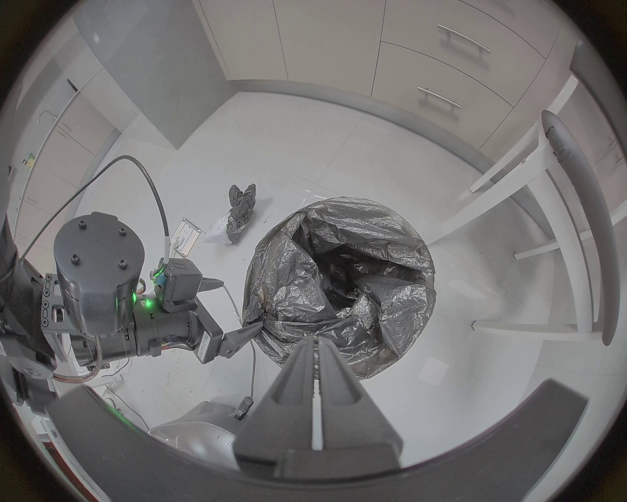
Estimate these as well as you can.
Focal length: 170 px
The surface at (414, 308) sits 17.6 centimeters from the camera.
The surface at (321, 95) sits 60.8 centimeters from the camera.
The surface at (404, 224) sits 22.1 centimeters from the camera.
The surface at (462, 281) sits 42.4 centimeters from the camera.
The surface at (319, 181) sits 52.8 centimeters from the camera.
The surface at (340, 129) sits 58.1 centimeters from the camera.
